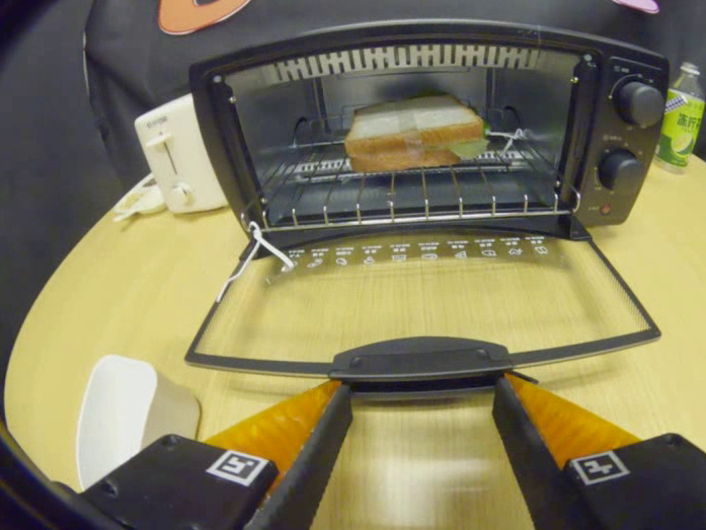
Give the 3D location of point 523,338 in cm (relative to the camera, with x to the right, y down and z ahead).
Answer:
(10.1, 5.3, 17.4)

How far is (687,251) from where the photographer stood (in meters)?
0.19

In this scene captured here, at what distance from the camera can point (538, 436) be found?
0.08 meters

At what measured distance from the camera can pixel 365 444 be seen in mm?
144

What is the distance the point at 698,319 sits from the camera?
0.13 m

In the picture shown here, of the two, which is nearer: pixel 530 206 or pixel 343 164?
pixel 530 206

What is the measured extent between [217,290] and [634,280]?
13.51 inches

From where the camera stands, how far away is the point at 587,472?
4.8 cm

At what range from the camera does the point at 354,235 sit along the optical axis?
10.41 inches

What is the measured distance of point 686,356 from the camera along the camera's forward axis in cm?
12.0

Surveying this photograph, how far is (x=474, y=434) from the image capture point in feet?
0.45

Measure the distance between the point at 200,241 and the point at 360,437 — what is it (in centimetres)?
28.3

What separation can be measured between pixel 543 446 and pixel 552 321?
0.13 metres

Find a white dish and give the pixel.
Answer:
(118, 412)

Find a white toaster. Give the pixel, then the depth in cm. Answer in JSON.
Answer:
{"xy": [178, 155], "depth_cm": 31.1}

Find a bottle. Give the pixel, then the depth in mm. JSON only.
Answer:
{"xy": [680, 128], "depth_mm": 222}

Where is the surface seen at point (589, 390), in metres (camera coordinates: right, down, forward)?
(0.127, 0.085, 0.135)

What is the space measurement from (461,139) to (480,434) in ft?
0.74

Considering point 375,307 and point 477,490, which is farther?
point 375,307

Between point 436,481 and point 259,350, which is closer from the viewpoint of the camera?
point 436,481
